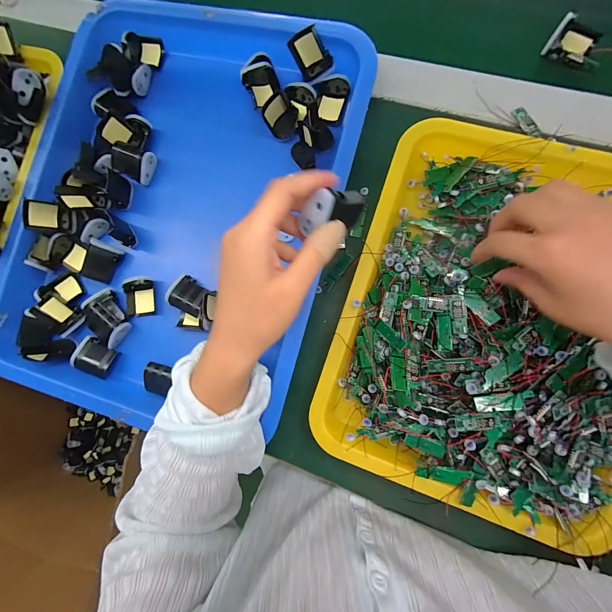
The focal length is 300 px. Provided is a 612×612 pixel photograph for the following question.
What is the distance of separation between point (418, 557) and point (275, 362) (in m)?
0.188

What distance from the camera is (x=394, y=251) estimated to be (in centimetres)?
29.8

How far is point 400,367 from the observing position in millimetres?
268

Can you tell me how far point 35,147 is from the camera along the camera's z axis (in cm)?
32.3

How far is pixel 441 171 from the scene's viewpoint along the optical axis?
0.992 ft

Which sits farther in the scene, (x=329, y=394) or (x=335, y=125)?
(x=335, y=125)

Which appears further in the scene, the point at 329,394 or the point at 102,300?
the point at 102,300

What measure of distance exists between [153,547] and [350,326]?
229 millimetres

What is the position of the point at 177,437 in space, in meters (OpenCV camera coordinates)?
(-0.088, 0.089, 0.203)

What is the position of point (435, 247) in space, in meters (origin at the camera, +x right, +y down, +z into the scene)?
(0.126, -0.058, 0.300)

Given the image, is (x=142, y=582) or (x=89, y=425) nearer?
(x=142, y=582)

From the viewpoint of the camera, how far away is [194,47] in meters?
0.351

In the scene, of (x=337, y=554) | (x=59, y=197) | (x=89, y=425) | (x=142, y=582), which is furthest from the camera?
(x=89, y=425)

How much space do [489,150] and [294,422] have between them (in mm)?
324

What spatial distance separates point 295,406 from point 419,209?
240 millimetres

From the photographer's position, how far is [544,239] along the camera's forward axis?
0.610ft

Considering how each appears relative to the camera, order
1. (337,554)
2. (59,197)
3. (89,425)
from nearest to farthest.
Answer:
(337,554)
(59,197)
(89,425)

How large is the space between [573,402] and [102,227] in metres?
0.476

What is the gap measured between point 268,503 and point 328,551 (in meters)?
0.076

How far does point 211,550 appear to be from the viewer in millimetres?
239

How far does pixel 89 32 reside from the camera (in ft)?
1.038

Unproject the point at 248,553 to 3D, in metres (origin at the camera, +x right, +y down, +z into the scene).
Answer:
(-0.047, 0.198, 0.244)

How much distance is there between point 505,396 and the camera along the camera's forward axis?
0.249 meters
